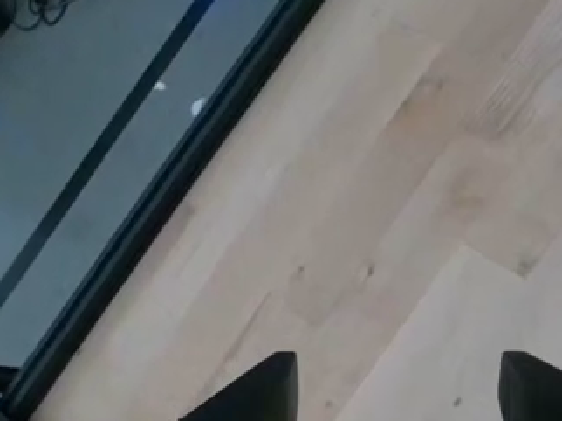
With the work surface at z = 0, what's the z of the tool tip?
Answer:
approximately 23.6 centimetres
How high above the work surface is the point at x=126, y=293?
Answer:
approximately 0.0 centimetres
